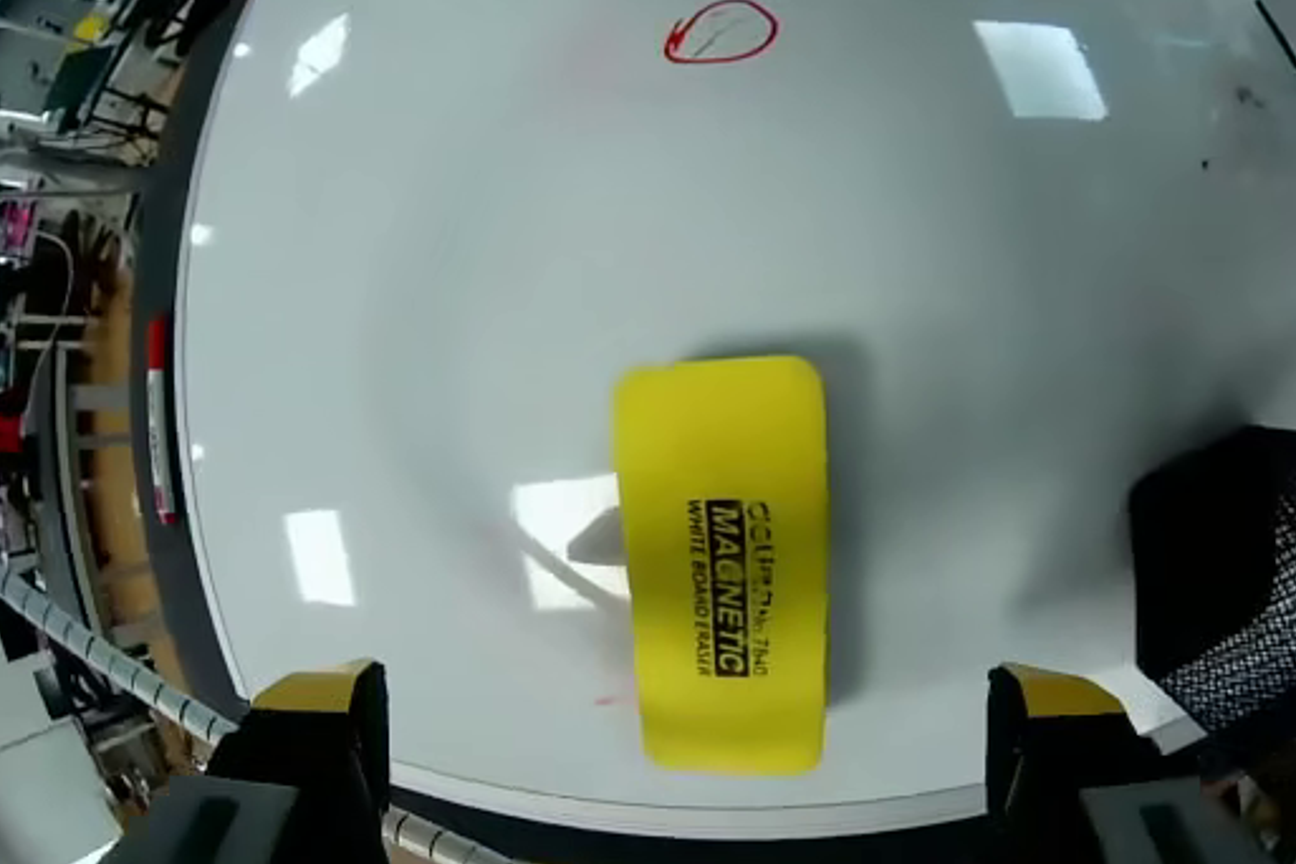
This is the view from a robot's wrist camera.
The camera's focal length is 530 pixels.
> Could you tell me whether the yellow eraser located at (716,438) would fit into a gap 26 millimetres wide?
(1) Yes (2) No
2
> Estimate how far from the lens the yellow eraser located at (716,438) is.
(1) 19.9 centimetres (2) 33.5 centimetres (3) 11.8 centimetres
3
